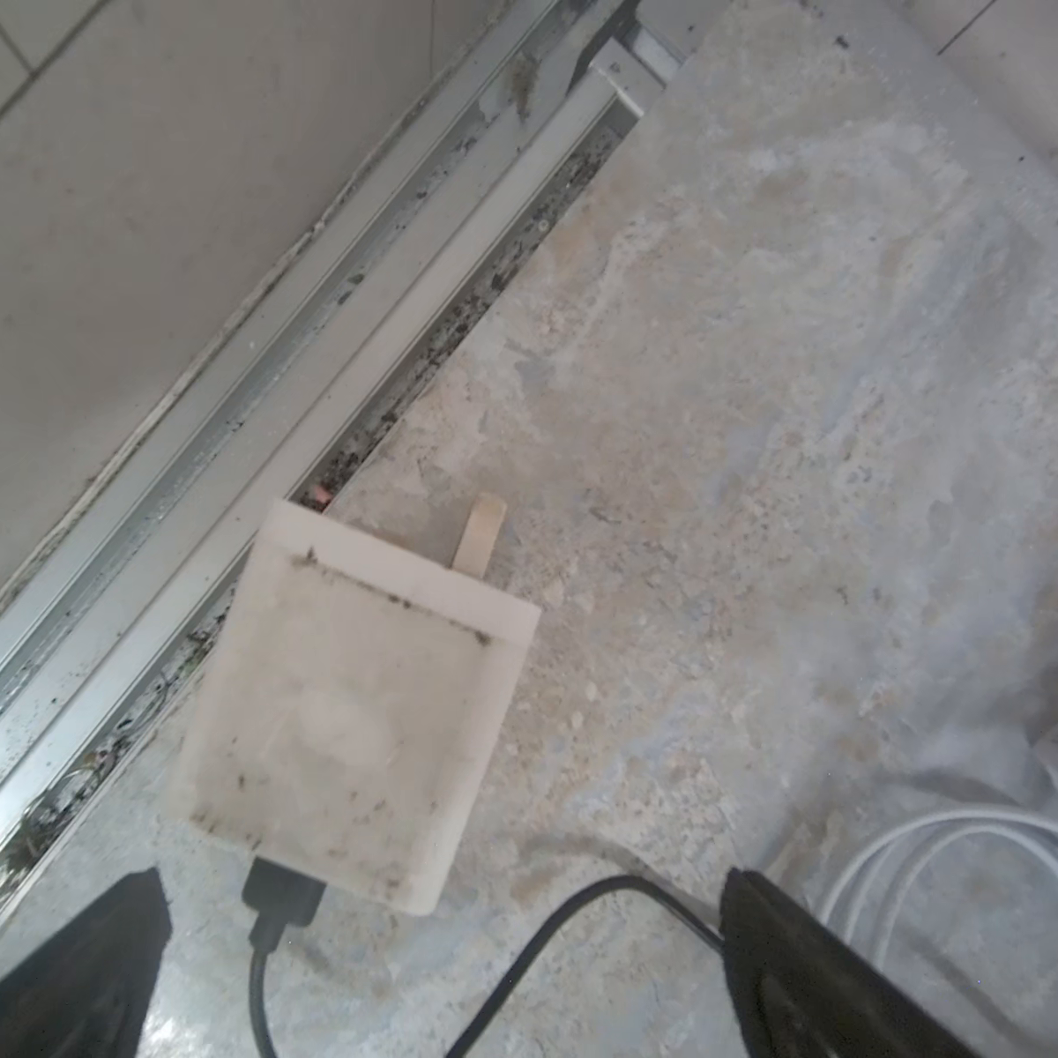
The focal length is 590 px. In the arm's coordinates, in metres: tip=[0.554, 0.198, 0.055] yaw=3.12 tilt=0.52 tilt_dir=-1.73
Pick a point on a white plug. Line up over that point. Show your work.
White plug: pixel (358, 706)
Going straight down, the gripper lands at: (432, 869)
Offset right in the image ≈ -0.014 m
Offset up in the image ≈ 0.028 m
Image right, in the arm's axes = (cos(yaw), sin(yaw)) = (cos(3.12), sin(3.12)) = (-1.000, 0.022)
Image up, in the arm's axes = (-sin(yaw), cos(yaw)) = (-0.022, -1.000)
Move = offset right × image right + offset up × image up = -0.014 × (-1.000, 0.022) + 0.028 × (-0.022, -1.000) = (0.013, -0.028) m
New position = tip + move = (0.554, 0.198) + (0.013, -0.028) = (0.567, 0.170) m
Distance to move = √(0.013² + (-0.028)²) = 0.031 m
Lined up before the move (within 0.02 m)? 0.031 ≥ 0.02, so no
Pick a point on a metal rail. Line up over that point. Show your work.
Metal rail: pixel (82, 596)
Going straight down, the gripper lands at: (432, 869)
Offset right in the image ≈ -0.097 m
Offset up in the image ≈ 0.046 m
Image right, in the arm's axes = (cos(yaw), sin(yaw)) = (cos(3.12), sin(3.12)) = (-1.000, 0.022)
Image up, in the arm's axes = (-sin(yaw), cos(yaw)) = (-0.022, -1.000)
Move = offset right × image right + offset up × image up = -0.097 × (-1.000, 0.022) + 0.046 × (-0.022, -1.000) = (0.096, -0.048) m
New position = tip + move = (0.554, 0.198) + (0.096, -0.048) = (0.650, 0.150) m
Distance to move = √(0.096² + (-0.048)²) = 0.107 m
Lined up before the move (within 0.02 m)? 0.107 ≥ 0.02, so no
